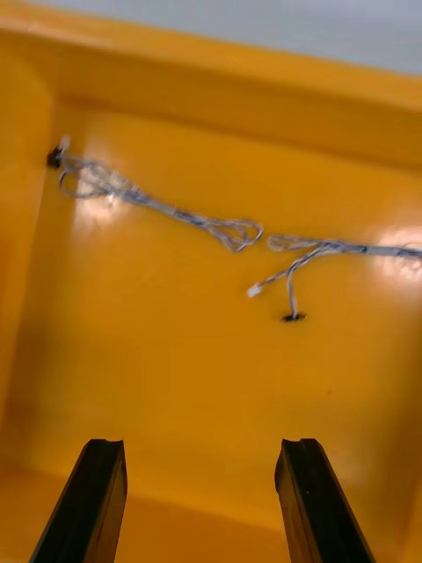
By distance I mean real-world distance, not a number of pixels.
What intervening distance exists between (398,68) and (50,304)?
284 millimetres

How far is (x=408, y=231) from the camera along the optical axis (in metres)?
0.229

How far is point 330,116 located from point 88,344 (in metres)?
0.210

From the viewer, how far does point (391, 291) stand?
0.232 metres

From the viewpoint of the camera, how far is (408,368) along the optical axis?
9.27 inches

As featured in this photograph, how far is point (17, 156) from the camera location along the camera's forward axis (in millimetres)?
214

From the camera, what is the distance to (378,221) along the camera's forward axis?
229 mm

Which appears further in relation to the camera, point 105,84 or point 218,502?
point 218,502

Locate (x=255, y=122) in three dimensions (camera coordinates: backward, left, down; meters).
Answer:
(-0.211, -0.032, -0.097)

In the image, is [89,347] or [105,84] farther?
[89,347]

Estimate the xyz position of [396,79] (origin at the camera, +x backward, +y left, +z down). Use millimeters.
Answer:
(-156, -88, -92)

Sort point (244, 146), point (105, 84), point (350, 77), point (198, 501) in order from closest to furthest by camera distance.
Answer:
1. point (350, 77)
2. point (105, 84)
3. point (244, 146)
4. point (198, 501)

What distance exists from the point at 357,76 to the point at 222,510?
28.2 cm

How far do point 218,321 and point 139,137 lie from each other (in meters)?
0.136

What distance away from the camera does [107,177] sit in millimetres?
237

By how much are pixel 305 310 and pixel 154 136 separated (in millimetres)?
156

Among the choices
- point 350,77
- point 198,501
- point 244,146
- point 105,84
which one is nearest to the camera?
point 350,77

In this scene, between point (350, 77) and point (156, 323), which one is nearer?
point (350, 77)

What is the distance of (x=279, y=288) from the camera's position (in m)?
0.236

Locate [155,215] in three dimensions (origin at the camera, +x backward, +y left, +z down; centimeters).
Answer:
(-23.7, 3.3, -4.5)

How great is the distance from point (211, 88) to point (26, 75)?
0.114 metres

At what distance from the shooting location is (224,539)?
0.234m

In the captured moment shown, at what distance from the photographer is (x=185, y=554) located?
0.217m
